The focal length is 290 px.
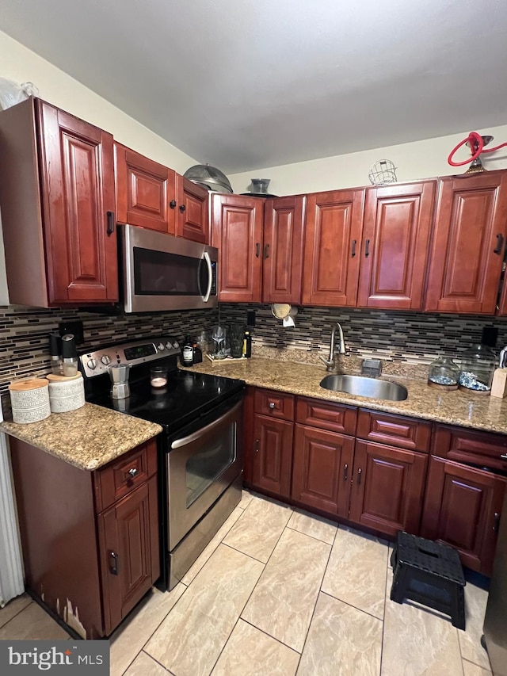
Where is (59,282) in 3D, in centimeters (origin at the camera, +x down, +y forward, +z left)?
(-21, 111, 75)

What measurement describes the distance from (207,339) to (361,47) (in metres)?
1.96

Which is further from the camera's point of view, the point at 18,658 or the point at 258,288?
the point at 258,288

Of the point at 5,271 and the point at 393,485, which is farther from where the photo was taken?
the point at 393,485

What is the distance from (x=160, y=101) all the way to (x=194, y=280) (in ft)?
3.13

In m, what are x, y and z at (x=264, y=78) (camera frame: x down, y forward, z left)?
(-1.22, 1.35, -0.05)

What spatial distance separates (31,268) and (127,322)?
735mm

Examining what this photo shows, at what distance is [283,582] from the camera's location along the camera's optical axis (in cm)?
143

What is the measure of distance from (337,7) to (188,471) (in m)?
1.97

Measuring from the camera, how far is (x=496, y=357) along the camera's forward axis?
1.76 metres

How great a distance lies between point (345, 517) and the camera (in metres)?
1.74

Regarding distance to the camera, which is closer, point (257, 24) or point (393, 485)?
point (257, 24)

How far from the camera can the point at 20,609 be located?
129 cm

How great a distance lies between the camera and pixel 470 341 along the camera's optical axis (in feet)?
6.04

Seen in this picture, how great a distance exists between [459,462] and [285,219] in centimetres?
174

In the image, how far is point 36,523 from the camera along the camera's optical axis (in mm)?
1242

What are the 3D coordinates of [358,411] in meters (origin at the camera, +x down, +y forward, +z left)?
(0.42, 1.62, -0.59)

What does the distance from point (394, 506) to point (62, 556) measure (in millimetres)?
1615

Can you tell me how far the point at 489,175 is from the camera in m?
1.49

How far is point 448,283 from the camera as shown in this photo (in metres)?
1.63

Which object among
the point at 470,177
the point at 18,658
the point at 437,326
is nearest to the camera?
the point at 18,658

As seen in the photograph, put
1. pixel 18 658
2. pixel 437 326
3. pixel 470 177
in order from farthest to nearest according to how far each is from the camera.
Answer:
pixel 437 326 > pixel 470 177 > pixel 18 658

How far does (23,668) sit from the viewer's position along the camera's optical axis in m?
1.02
